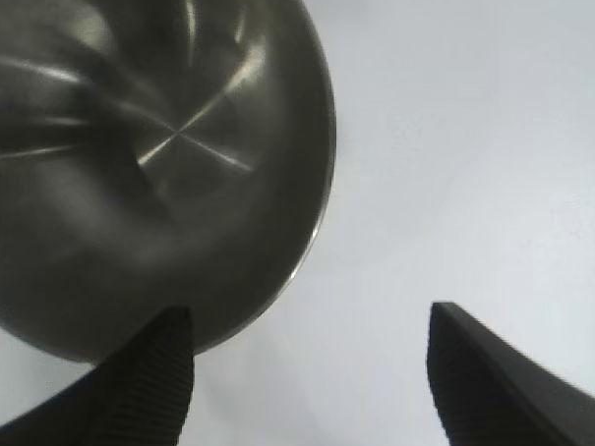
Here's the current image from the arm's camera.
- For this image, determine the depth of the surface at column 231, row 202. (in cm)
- 30.4 cm
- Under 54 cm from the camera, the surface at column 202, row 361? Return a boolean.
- True
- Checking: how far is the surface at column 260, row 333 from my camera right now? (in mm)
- 321 mm
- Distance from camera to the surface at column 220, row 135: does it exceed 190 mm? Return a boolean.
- True
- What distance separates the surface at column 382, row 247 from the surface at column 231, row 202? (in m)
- 0.095 m
